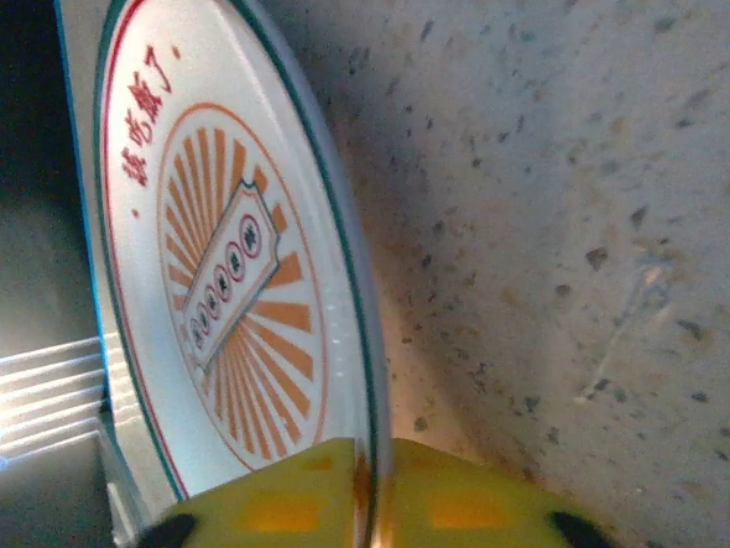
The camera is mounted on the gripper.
Q: checking depth order, point column 394, row 476 or point column 171, row 36 nearer the camera?
A. point column 171, row 36 B. point column 394, row 476
A: B
Q: How far into the scene is the sunburst plate at pixel column 224, row 278, counting from the camera?
A. 0.143m B. 0.071m
A: A
Q: Compared with point column 253, row 129, is point column 224, row 240 closer to the camera?
A. Yes B. No
A: B
Q: Determine the distance from point column 590, row 419 to the sunburst plate at pixel column 224, row 278.
A. 0.228m B. 0.107m C. 0.050m
A: B
Q: What's the distance between point column 528, row 119 and point column 269, row 137?
A. 0.112m B. 0.061m
A: B
Q: What distance is point column 528, row 119 from the camera at?
A. 0.065m B. 0.095m
A: A
